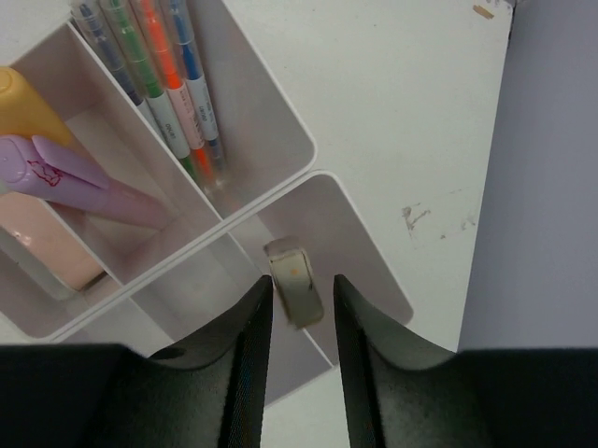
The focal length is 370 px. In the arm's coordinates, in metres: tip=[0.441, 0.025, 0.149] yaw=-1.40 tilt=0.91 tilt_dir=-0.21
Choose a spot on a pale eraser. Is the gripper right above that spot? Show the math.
Pale eraser: at (291, 269)
Going straight down, the gripper lands at: (302, 273)
Error right in the image ~ -0.012 m
Error up in the image ~ 0.005 m
Image right, in the arm's axes = (cos(yaw), sin(yaw)) = (cos(-1.40), sin(-1.40)) = (0.170, -0.985)
Image up, in the arm's axes = (-sin(yaw), cos(yaw)) = (0.985, 0.170)
Move = error right * image right + error up * image up = -0.012 * (0.170, -0.985) + 0.005 * (0.985, 0.170) = (0.003, 0.013) m
New position = tip + move = (0.441, 0.025) + (0.003, 0.013) = (0.444, 0.038) m
Length of the move = sqrt(0.003**2 + 0.013**2) = 0.013 m
Lined up (within 0.02 m)? 0.013 < 0.02, so yes
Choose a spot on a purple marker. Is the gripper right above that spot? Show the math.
Purple marker: at (84, 178)
Going straight down, the gripper lands at: (302, 273)
Error right in the image ~ -0.082 m
Error up in the image ~ 0.038 m
Image right, in the arm's axes = (cos(yaw), sin(yaw)) = (cos(-1.40), sin(-1.40)) = (0.170, -0.985)
Image up, in the arm's axes = (-sin(yaw), cos(yaw)) = (0.985, 0.170)
Move = error right * image right + error up * image up = -0.082 * (0.170, -0.985) + 0.038 * (0.985, 0.170) = (0.023, 0.087) m
New position = tip + move = (0.441, 0.025) + (0.023, 0.087) = (0.464, 0.112) m
Length of the move = sqrt(0.023**2 + 0.087**2) = 0.090 m
Lined up (within 0.02 m)? 0.090 >= 0.02, so no
